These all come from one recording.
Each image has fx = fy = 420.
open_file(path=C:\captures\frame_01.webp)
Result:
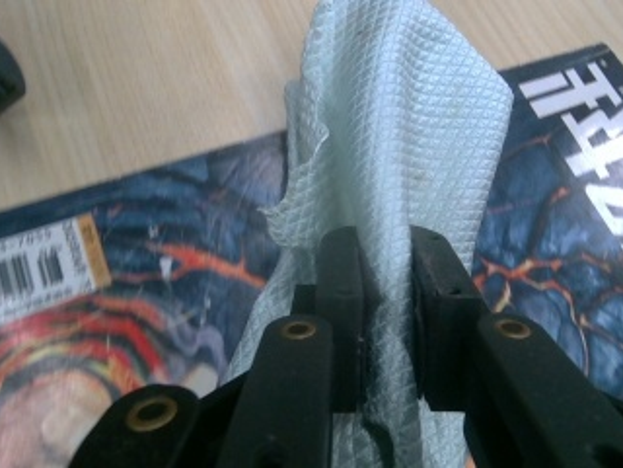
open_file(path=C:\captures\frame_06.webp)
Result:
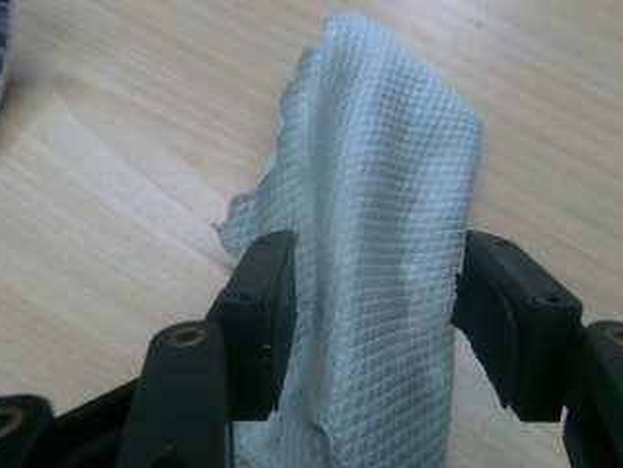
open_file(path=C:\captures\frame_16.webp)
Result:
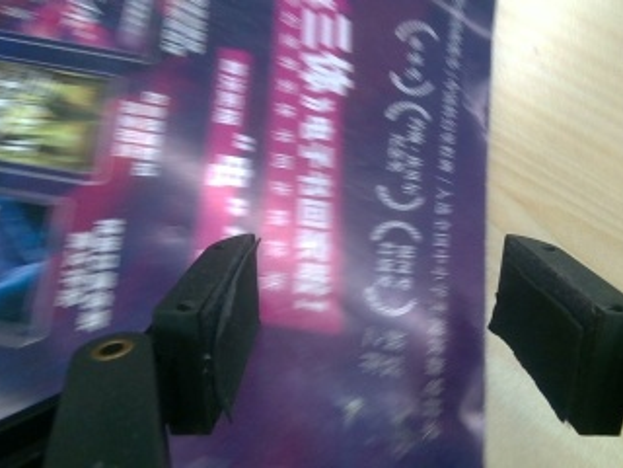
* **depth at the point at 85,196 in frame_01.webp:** 12.0 centimeters
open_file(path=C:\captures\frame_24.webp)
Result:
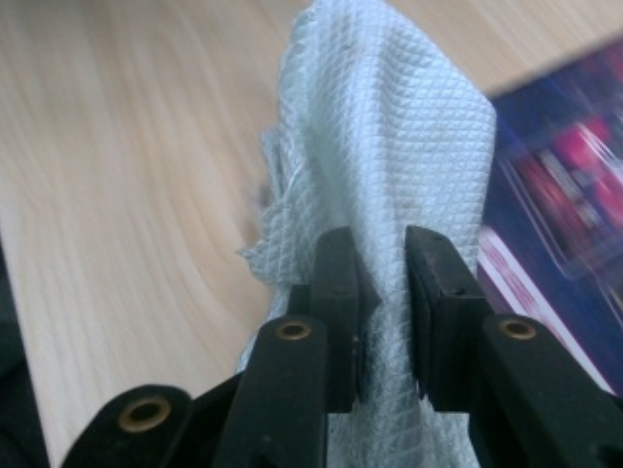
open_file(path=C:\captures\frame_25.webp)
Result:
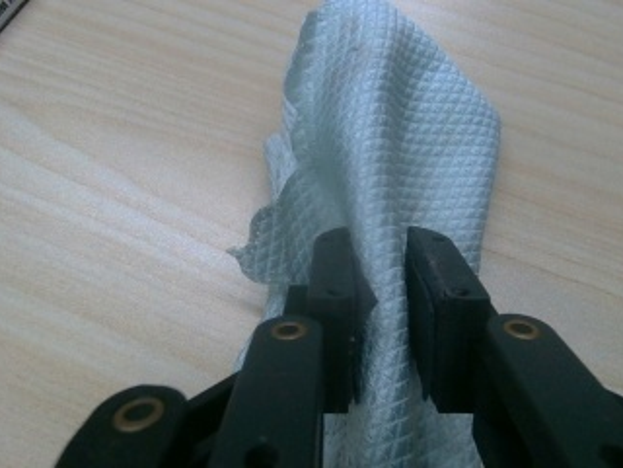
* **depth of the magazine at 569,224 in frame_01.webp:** 13.5 centimeters
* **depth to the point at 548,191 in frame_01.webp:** 13.9 centimeters
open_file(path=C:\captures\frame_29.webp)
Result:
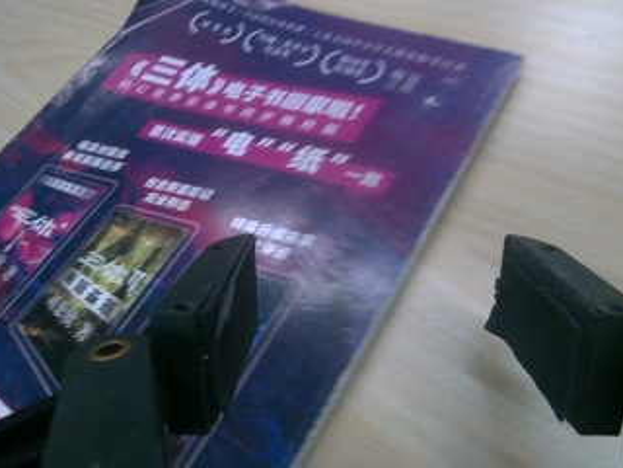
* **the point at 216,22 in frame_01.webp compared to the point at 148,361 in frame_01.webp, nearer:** The point at 148,361 in frame_01.webp
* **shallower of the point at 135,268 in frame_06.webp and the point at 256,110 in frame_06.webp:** The point at 135,268 in frame_06.webp
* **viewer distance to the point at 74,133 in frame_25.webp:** 13.8 centimeters
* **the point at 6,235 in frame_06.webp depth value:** 13.2 centimeters
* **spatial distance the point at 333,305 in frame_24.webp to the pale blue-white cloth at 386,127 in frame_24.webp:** 4.5 centimeters
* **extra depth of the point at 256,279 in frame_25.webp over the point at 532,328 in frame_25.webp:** 4.1 centimeters
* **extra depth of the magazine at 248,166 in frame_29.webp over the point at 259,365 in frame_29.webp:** 3.8 centimeters
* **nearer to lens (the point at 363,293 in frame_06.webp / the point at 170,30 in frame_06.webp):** The point at 363,293 in frame_06.webp
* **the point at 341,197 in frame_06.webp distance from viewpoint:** 10.0 centimeters
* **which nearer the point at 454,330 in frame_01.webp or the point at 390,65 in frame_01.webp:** The point at 454,330 in frame_01.webp
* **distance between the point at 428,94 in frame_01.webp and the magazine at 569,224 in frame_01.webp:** 7.0 centimeters
